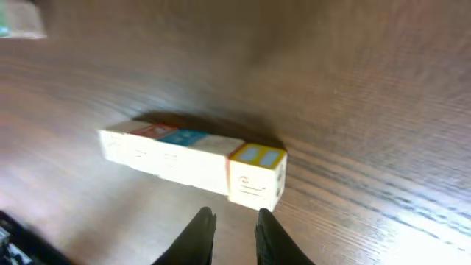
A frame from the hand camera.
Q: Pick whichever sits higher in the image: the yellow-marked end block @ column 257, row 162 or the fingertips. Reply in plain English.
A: In the image, the yellow-marked end block @ column 257, row 162 appears higher than the fingertips.
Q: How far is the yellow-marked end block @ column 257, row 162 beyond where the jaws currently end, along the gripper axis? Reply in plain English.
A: The yellow-marked end block @ column 257, row 162 lies ahead of the gripper tips, along the gripper axis, by 2 in.
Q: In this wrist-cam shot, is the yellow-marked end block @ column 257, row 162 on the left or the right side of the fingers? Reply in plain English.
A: The yellow-marked end block @ column 257, row 162 lies to the gripper's right.
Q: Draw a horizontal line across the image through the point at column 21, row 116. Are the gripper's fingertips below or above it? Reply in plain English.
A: In the image, the gripper's fingertips are below the point at column 21, row 116.
